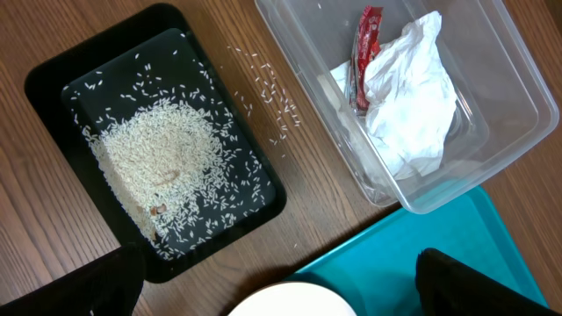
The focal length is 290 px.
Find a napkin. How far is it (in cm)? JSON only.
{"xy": [413, 96], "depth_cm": 32.6}
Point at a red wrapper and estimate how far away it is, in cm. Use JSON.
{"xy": [367, 44], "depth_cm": 34.1}
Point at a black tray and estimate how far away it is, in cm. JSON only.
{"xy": [44, 79], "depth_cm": 31.9}
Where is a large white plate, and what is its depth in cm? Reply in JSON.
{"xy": [285, 304], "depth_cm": 34.6}
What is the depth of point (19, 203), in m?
0.328
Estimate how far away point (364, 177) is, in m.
0.365
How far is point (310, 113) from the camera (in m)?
0.364
